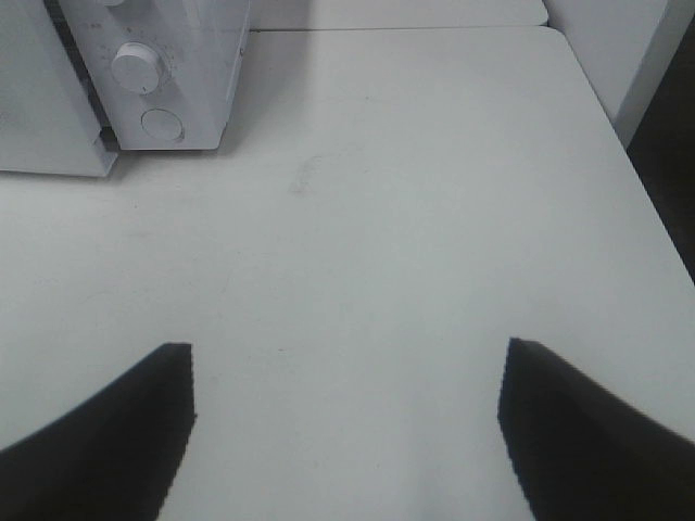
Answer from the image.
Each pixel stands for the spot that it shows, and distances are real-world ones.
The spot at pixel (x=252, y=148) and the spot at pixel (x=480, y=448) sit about 36 centimetres from each other.
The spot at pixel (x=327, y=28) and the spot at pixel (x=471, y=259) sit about 40 centimetres from each other.
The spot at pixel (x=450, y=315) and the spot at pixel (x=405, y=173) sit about 17 centimetres from each other.
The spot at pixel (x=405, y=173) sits 53 centimetres from the camera.
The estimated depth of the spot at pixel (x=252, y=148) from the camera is 56 centimetres.
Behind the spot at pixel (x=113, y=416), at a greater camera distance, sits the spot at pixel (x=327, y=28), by 62 centimetres.
